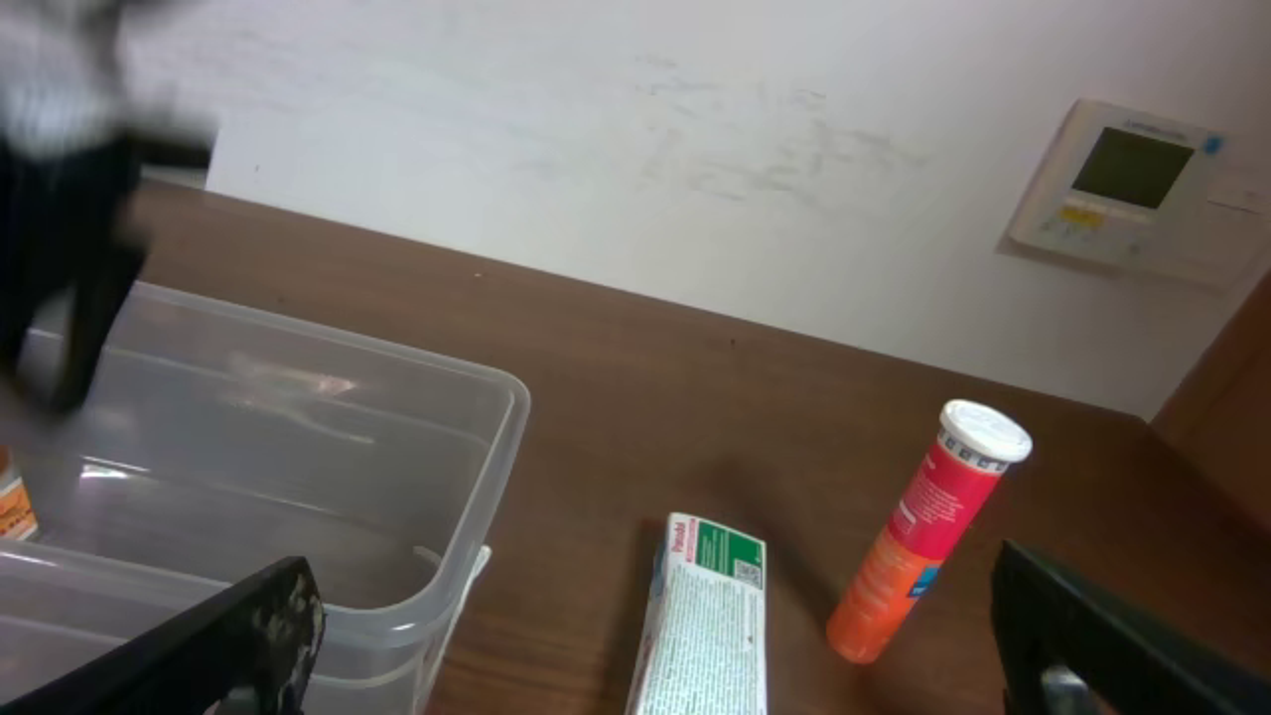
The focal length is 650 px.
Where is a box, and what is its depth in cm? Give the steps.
Position in the image: (707, 634)
Opposite edges: (646, 613), (765, 613)
Apparent size = 765 - 646 = 119 px
Real size ≈ 5.3 cm
Depth = focal length * real size / apparent size = 650 * 5.3 / 119 = 28.9 cm
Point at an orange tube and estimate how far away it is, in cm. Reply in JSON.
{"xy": [924, 535], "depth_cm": 26.8}
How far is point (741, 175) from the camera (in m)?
0.572
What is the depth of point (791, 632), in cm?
31.6
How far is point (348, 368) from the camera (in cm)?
26.7
